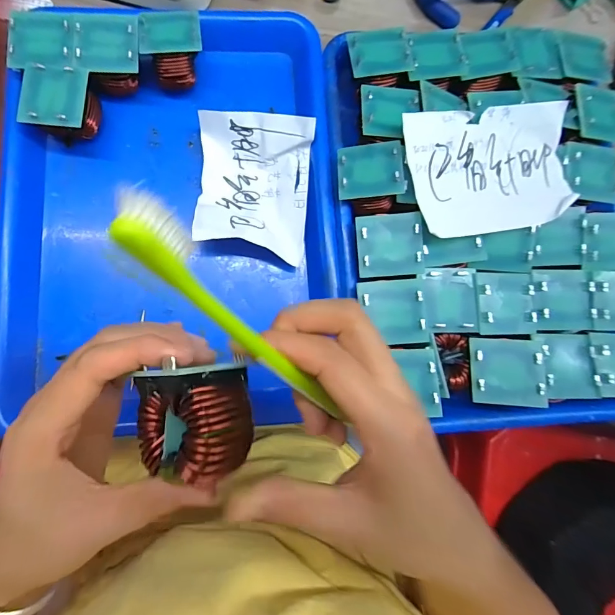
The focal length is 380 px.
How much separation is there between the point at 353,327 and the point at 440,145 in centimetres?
19.0

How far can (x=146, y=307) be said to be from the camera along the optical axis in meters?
0.29

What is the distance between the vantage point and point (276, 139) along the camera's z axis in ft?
0.95

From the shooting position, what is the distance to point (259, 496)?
142 mm

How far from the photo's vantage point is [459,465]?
0.67 meters

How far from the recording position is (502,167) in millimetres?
296

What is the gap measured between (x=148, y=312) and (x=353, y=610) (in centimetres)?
22.3

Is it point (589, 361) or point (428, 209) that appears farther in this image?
point (589, 361)

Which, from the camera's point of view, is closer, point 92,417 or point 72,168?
point 92,417

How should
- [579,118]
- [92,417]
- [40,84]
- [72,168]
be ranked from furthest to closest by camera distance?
[579,118] → [72,168] → [40,84] → [92,417]

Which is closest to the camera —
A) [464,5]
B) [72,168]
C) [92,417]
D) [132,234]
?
[132,234]

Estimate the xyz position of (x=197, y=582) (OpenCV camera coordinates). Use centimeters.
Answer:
(-5.8, 13.7, 20.6)

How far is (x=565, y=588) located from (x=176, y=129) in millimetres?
731

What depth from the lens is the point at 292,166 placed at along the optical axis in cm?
30.0

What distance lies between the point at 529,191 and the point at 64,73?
1.183 ft

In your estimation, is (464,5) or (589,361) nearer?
(589,361)

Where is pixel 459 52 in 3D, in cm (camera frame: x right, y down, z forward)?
(12.1, -20.8, 29.5)

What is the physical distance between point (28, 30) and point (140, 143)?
0.11 metres

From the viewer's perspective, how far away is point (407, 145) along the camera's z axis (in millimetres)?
271

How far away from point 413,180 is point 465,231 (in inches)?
2.04

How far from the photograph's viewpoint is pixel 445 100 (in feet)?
0.98

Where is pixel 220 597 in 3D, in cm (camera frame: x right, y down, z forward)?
(-4.5, 14.1, 20.4)

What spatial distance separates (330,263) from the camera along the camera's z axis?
290mm
